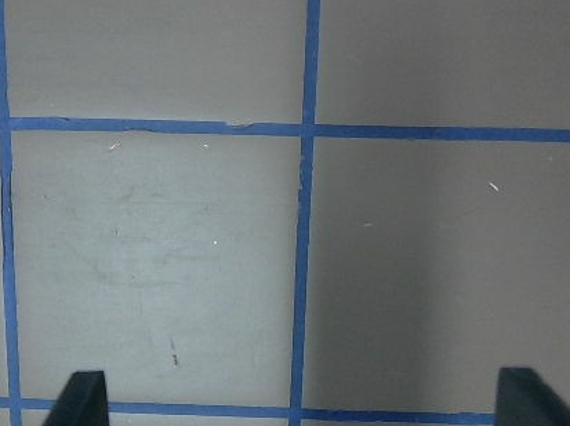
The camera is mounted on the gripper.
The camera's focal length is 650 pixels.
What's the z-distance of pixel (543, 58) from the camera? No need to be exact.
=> 50 centimeters
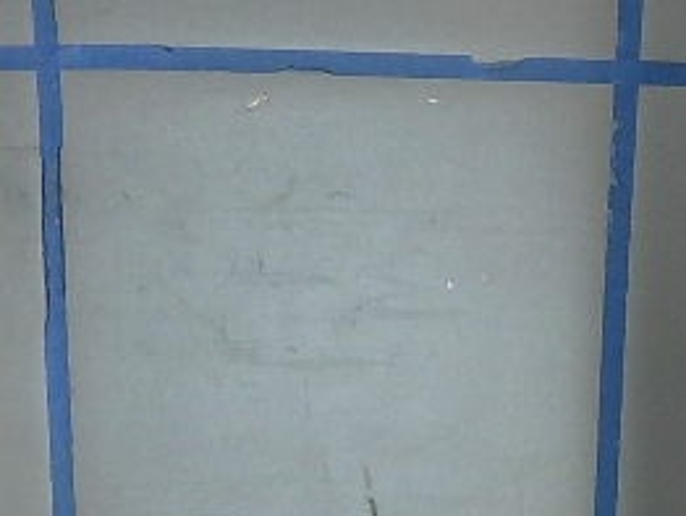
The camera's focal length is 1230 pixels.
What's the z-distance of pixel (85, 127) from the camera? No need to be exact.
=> 53 centimeters
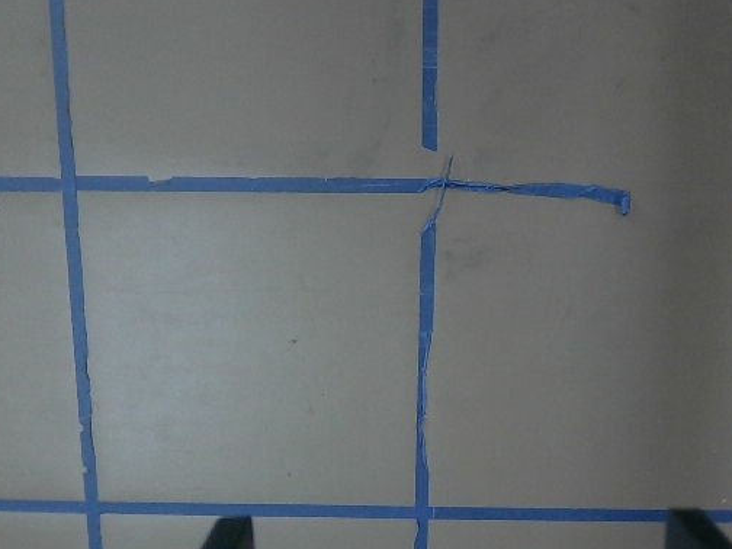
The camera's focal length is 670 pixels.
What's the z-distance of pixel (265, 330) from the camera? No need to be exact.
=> 48 centimeters
